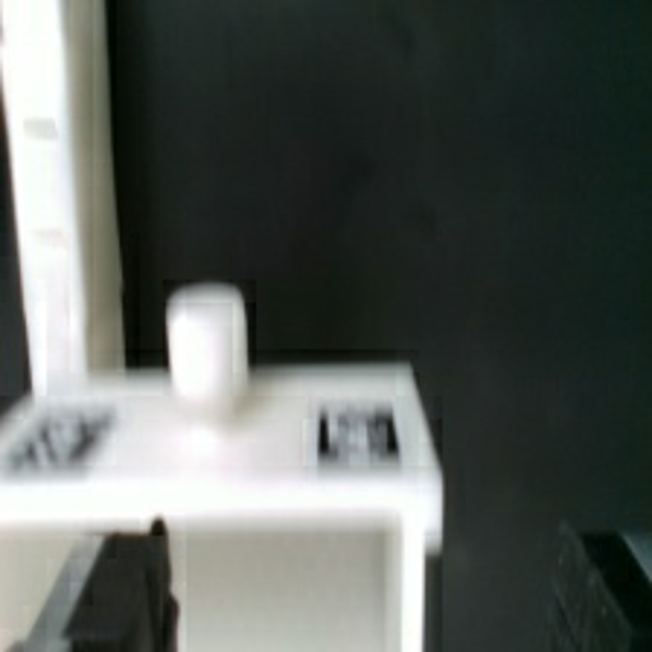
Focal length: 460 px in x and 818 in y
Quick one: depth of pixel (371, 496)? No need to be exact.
10 cm

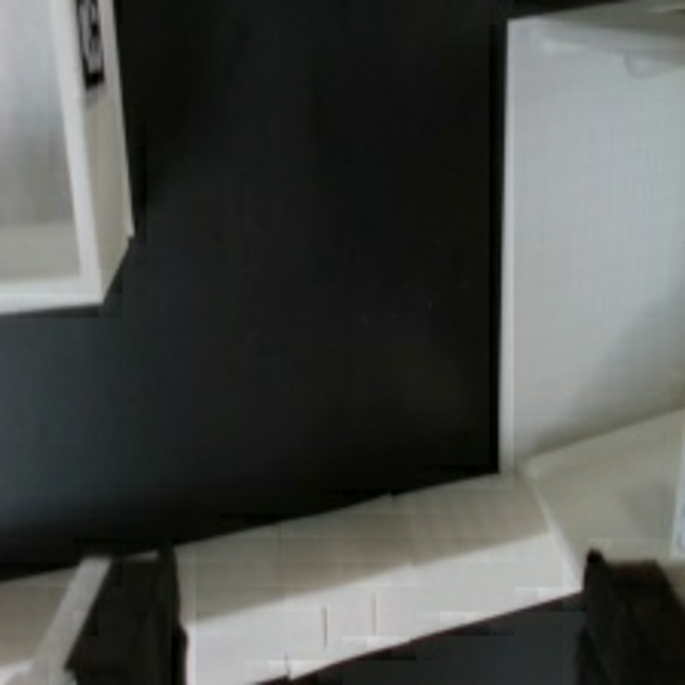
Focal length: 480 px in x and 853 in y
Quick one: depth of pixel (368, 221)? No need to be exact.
19 cm

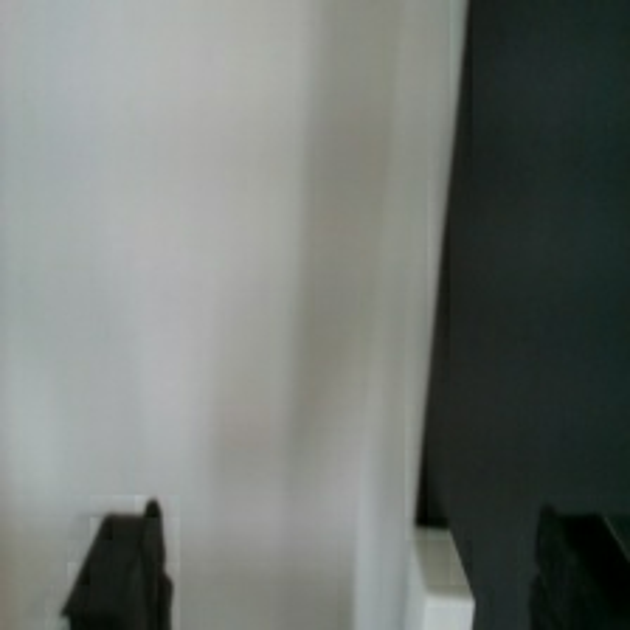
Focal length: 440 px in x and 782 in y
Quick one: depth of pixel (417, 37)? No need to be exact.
18 cm

